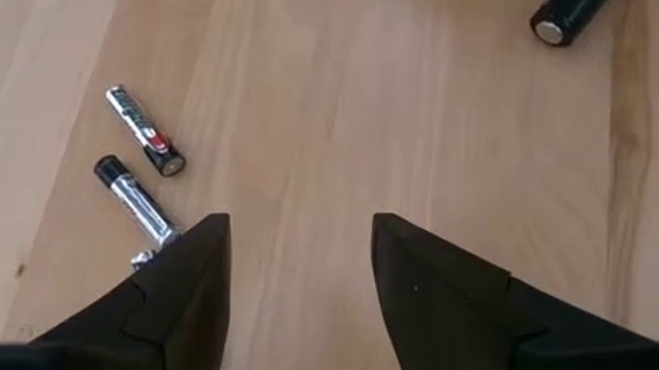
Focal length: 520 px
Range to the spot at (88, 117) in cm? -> 19.6
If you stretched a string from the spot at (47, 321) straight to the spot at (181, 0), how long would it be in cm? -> 13.3
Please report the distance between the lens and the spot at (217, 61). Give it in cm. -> 19.2
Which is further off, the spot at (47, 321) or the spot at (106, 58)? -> spot at (106, 58)
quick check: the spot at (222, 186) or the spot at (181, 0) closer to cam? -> spot at (222, 186)
